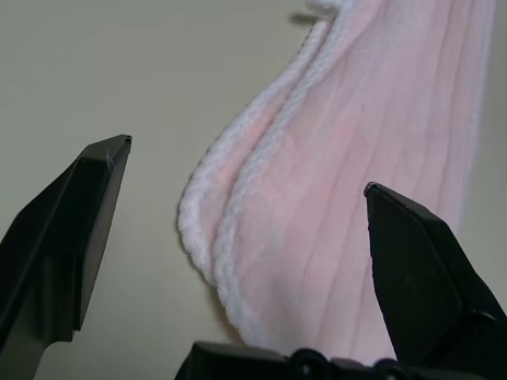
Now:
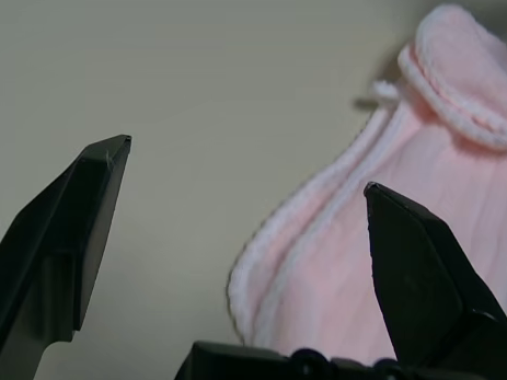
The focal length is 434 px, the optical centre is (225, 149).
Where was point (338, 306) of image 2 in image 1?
[301, 218]
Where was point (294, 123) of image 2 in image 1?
[230, 44]
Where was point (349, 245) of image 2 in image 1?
[305, 156]
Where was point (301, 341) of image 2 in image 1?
[266, 260]
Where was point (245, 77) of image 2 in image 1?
[172, 4]
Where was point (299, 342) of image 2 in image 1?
[263, 261]
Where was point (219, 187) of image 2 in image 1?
[157, 119]
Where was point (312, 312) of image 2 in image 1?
[274, 229]
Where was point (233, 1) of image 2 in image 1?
out of view
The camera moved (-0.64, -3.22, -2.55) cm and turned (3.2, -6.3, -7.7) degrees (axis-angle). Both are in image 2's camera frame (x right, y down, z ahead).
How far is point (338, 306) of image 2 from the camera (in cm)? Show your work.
Same point in image 1: (301, 218)
Lens distortion: small
With the camera's turn undone = (301, 218) rotated by (-3.2, 6.3, 7.7) degrees = (340, 258)
Parallax in y = 258 - 306 = -48 px
Pixels from centre = 258 - 149 = 109 px
Depth = (focal length * move down - pixels from centre * move ahead) / parallax = (434 * (-3.22) - 109 * (-2.55)) / (-48) = (-1397.48 - (-277.95)) / (-48) = -1119.53 / (-48) = 23.3 cm
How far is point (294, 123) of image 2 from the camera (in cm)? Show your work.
Same point in image 1: (230, 44)
Lens distortion: small
With the camera's turn undone = (230, 44) rotated by (-3.2, 6.3, 7.7) degrees = (290, 73)
Parallax in y = 73 - 123 = -50 px
Pixels from centre = 73 - 149 = -76 px
Depth = (focal length * move down - pixels from centre * move ahead) / parallax = (434 * (-3.22) - (-76) * (-2.55)) / (-50) = (-1397.48 - 193.8) / (-50) = -1591.28 / (-50) = 31.8 cm
